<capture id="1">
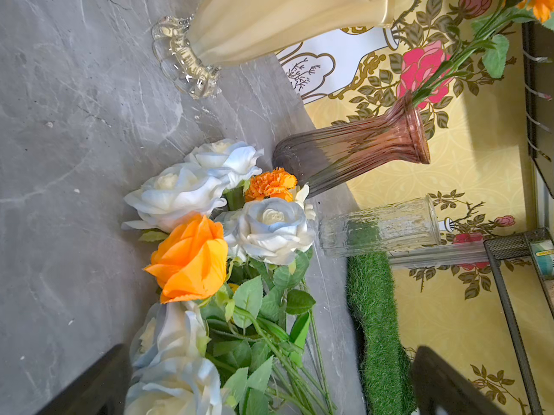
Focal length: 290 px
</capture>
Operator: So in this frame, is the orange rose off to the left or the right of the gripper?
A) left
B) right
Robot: A)
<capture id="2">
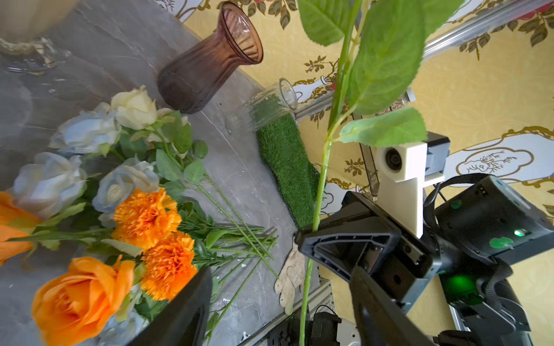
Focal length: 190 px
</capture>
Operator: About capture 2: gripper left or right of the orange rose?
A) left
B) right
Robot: B)
